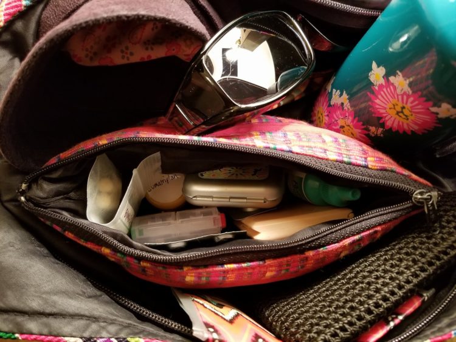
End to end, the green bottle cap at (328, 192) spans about 0.032 m.
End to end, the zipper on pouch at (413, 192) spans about 0.213 m.
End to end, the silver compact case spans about 0.058 m.
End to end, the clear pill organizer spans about 0.055 m.
